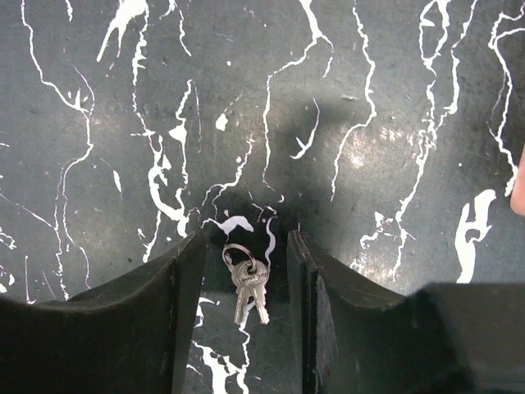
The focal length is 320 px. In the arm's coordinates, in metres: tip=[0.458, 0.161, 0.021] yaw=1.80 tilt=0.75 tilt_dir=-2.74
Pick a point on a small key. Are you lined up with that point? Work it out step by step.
Small key: pixel (250, 278)
Spot straight below the gripper: (247, 233)
Gap right in the image ~ 0.001 m
Gap up in the image ~ -0.022 m
Image right, in the arm's axes = (cos(yaw), sin(yaw)) = (cos(1.80), sin(1.80)) = (-0.227, 0.974)
Image up, in the arm's axes = (-sin(yaw), cos(yaw)) = (-0.974, -0.227)
Move = gap right * image right + gap up * image up = 0.001 * (-0.227, 0.974) + (-0.022) * (-0.974, -0.227) = (0.021, 0.006) m
Target = tip + move = (0.458, 0.161) + (0.021, 0.006) = (0.479, 0.167) m
Distance to move = sqrt(0.021**2 + 0.006**2) = 0.022 m
Lined up (within 0.02 m)? 0.022 >= 0.02, so no
